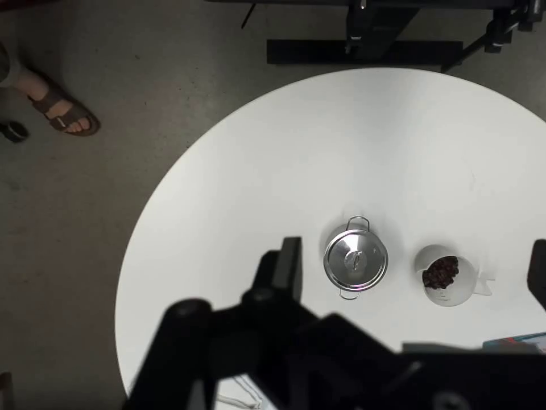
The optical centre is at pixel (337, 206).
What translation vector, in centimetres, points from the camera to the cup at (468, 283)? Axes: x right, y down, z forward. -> (20.8, 12.3, 65.1)
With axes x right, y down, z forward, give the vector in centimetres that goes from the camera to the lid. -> (3.1, 8.4, 65.6)
